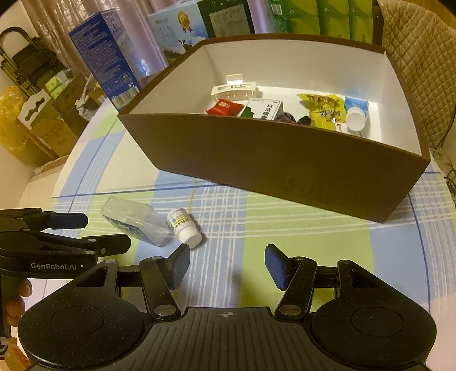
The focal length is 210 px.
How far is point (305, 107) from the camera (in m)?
0.33
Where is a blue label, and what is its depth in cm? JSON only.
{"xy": [135, 229], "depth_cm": 23.6}
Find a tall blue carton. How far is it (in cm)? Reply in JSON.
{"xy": [105, 54], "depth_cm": 35.3}
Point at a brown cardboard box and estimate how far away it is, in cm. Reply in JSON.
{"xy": [273, 162], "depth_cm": 20.2}
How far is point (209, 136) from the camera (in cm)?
20.7
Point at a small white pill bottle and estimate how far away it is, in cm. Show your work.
Position in the image: (185, 225)
Endpoints: (173, 210), (196, 247)
Size in pixels = √((196 - 173)² + (247 - 210)²) = 44 px
True size ≈ 5.2 cm
Distance from the camera = focal length × true size / size in pixels = 210 × 5.2 / 44 = 24.8 cm
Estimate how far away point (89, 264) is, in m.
0.12
